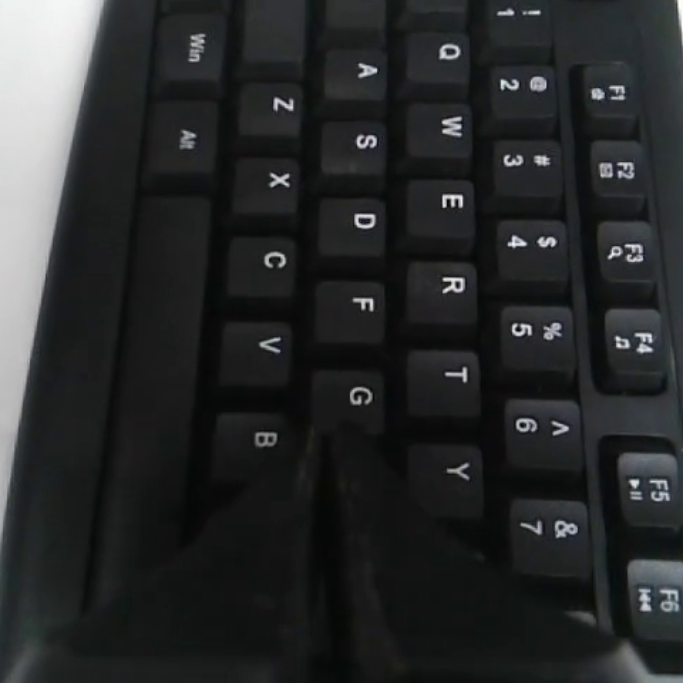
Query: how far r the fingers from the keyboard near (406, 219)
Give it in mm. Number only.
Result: 64
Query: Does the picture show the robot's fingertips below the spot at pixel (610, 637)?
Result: no
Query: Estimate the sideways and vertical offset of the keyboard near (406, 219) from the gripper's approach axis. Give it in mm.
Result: 19 to the right and 40 up
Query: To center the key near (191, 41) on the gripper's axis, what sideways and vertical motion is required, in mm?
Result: 30 to the left and 75 up
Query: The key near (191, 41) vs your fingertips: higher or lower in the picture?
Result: higher
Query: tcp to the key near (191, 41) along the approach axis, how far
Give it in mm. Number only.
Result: 77
